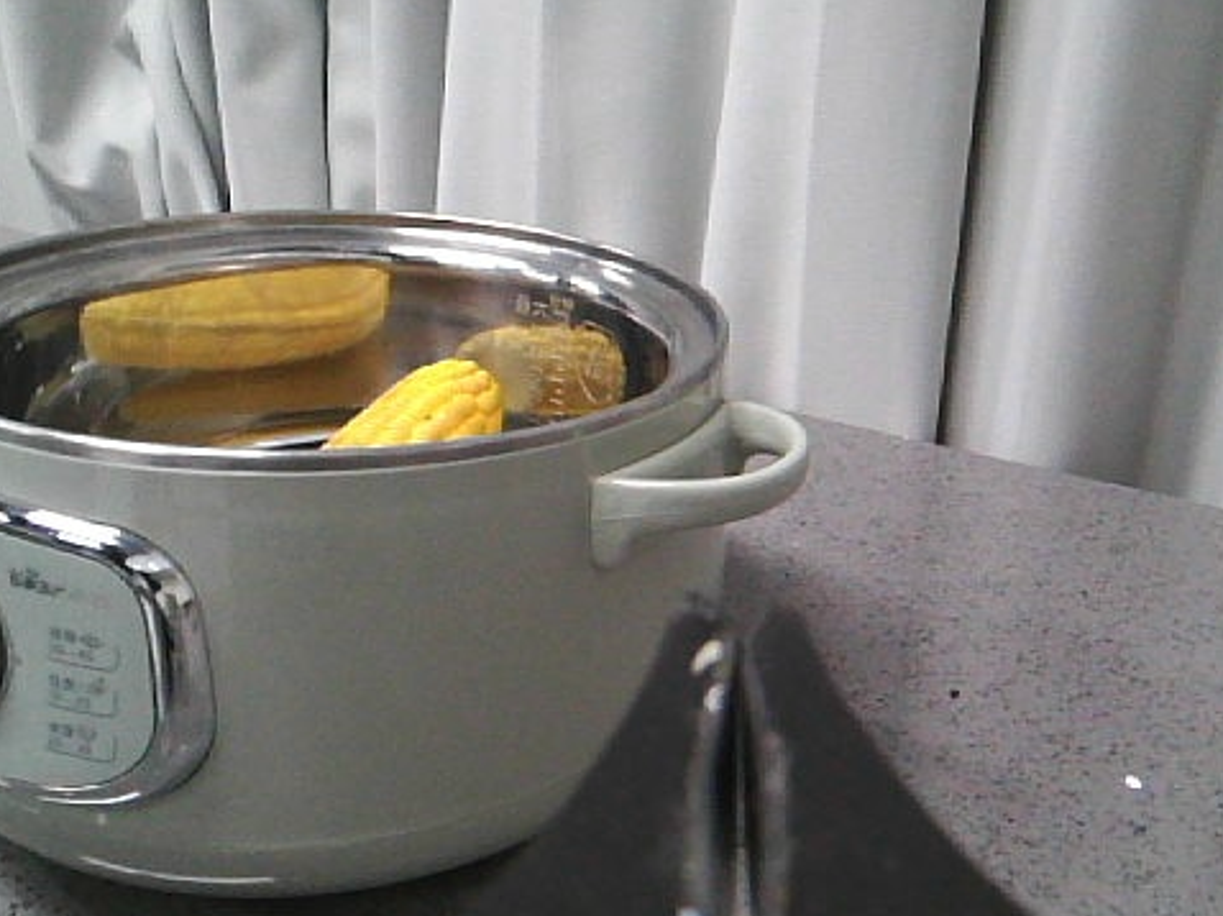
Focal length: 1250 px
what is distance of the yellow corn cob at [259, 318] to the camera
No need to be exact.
469 millimetres.

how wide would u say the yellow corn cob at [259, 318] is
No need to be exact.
35 millimetres.

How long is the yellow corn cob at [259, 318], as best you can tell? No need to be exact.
110 millimetres.

